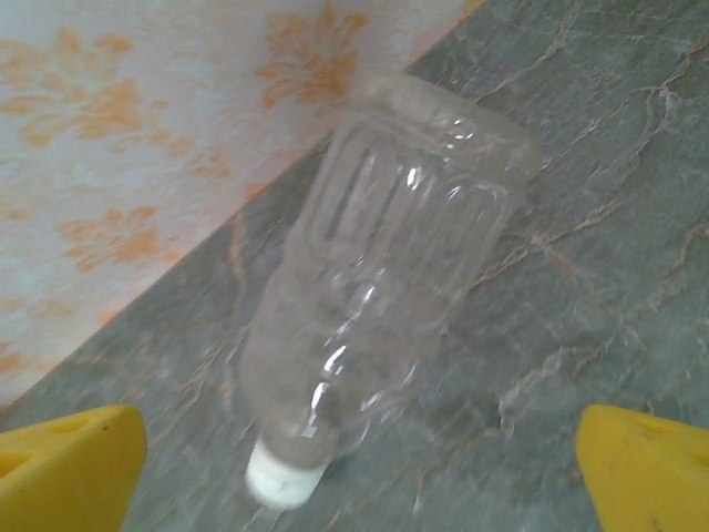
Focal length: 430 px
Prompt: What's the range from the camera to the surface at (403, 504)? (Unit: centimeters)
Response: 16.9cm.

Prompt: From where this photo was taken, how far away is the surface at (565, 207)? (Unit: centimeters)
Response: 16.3cm.

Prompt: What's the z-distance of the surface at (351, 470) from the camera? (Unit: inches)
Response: 7.2in.

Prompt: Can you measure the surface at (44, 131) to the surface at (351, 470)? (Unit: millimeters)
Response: 184mm.

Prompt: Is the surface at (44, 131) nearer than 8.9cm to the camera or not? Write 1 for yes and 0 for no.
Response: 0

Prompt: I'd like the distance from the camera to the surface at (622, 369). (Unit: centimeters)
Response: 14.5cm.

